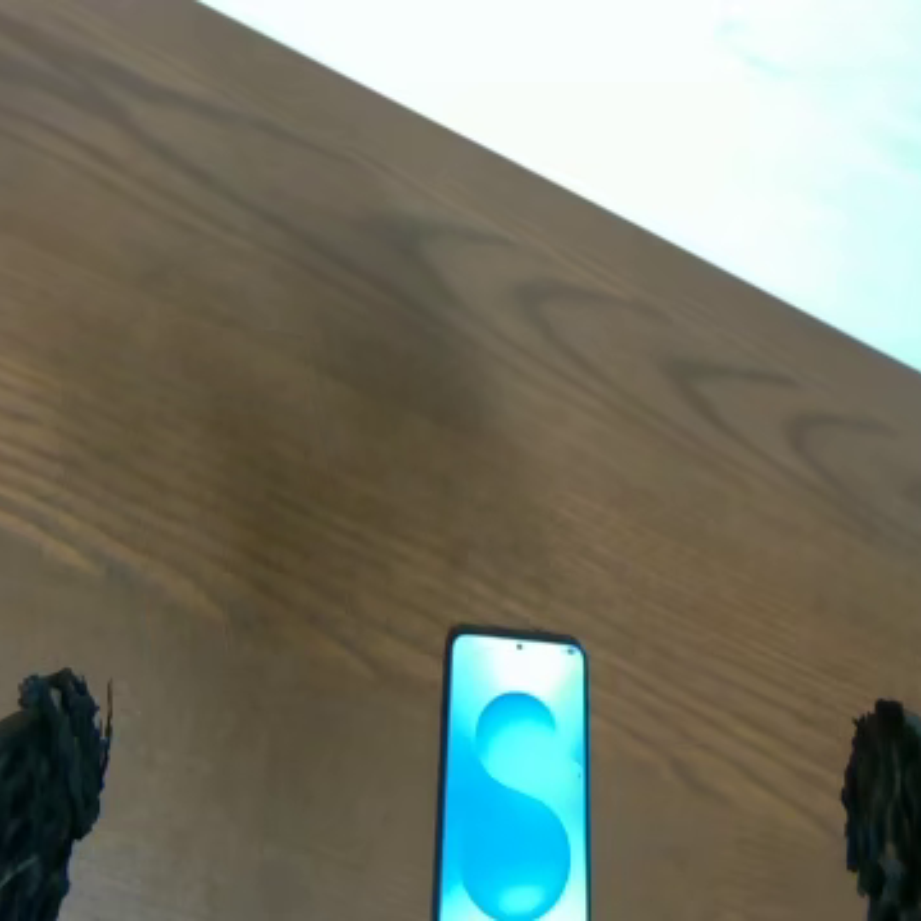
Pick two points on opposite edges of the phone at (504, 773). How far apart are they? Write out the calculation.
Real size ≈ 7.4 cm
Endpoints: (441, 773), (587, 773)
Apparent size = 587 - 441 = 146 px
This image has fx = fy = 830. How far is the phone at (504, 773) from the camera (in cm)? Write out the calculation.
Distance from the camera = focal length · real size / apparent size = 830 · 7.4 / 146 = 42.1 cm
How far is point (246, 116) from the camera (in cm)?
49.9
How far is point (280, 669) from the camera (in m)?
0.387
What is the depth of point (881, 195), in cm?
50.8
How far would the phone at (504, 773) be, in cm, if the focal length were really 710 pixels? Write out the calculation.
Distance from the camera = focal length · real size / apparent size = 710 · 7.4 / 146 = 36.0 cm
